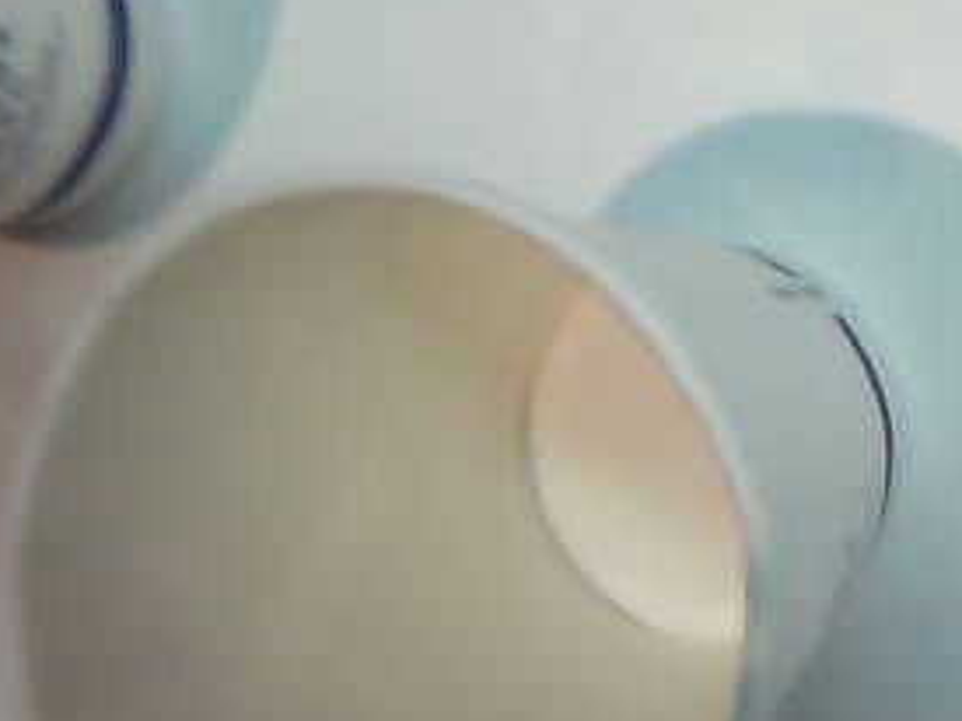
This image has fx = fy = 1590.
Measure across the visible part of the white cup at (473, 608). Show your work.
Real span ≈ 7.2 cm
Opposite edges: (19, 503), (790, 681)
Span in the image = √((790 - 19)² + (681 - 503)²) = 791 px
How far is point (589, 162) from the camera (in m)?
0.222
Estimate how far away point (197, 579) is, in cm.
16.0
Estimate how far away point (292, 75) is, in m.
0.240
